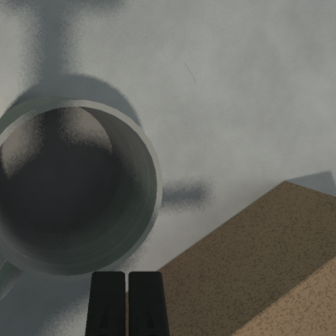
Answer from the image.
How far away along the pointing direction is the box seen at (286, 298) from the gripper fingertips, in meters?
0.067 meters
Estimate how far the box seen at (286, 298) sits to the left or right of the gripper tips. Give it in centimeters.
right by 9.0 centimeters
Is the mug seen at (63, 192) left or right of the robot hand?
left
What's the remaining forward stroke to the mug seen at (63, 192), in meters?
0.125 meters
